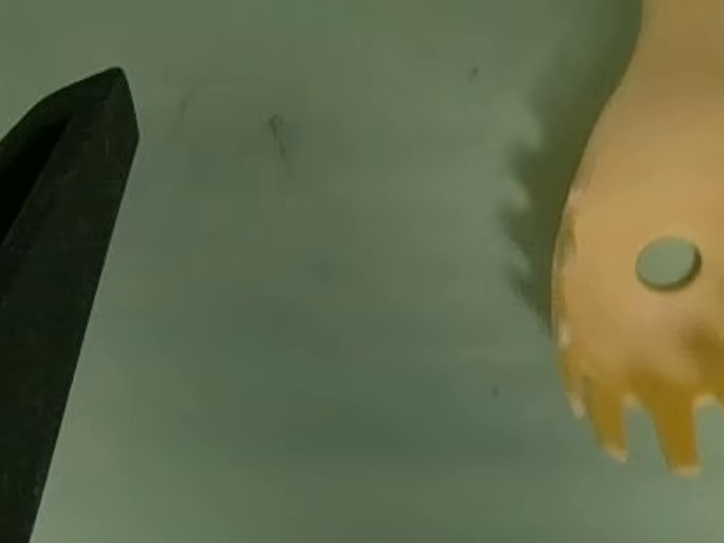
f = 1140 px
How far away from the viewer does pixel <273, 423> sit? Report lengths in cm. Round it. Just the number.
19
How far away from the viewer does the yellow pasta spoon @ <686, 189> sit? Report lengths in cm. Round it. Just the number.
16
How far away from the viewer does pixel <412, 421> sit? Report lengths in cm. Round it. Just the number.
19
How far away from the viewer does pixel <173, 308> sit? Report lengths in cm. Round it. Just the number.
18
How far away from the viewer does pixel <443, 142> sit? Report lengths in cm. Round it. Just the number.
17
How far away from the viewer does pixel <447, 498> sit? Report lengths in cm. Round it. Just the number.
19
